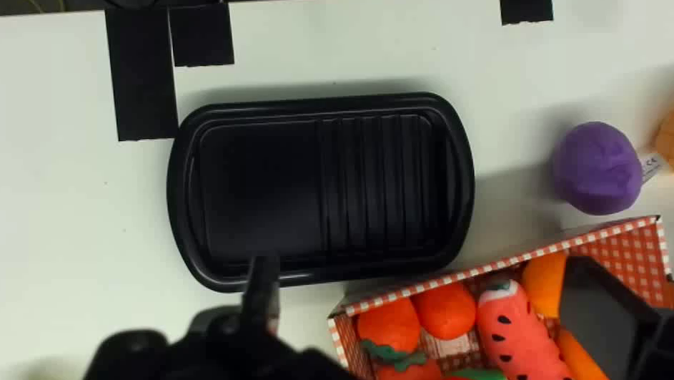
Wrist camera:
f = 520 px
Question: How far away from the viewer does the white table at x=21, y=126 sit?
Answer: About 418 mm.

Question: How far off is pixel x=546, y=22 from whoever took this picture?
Answer: About 487 mm.

Question: I'd like to know which is nearer the camera: pixel x=129, y=340 or the black tray at x=321, y=190.
Answer: Pixel x=129, y=340.

Question: depth check: pixel x=482, y=268 beyond pixel x=514, y=244? True or false?
Answer: False.

